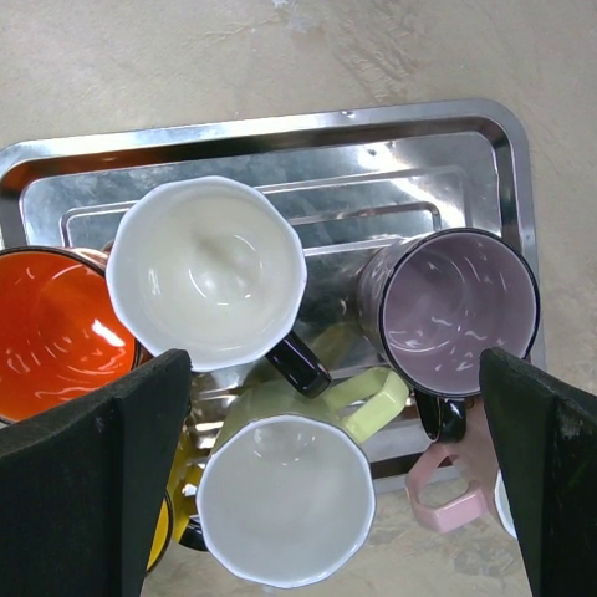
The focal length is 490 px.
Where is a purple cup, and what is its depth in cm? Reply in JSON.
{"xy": [447, 295], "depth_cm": 33.5}
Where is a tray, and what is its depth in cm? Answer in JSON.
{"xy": [361, 179], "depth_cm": 32.8}
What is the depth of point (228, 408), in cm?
33.2
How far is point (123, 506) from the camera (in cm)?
10.3
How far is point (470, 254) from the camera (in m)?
0.285
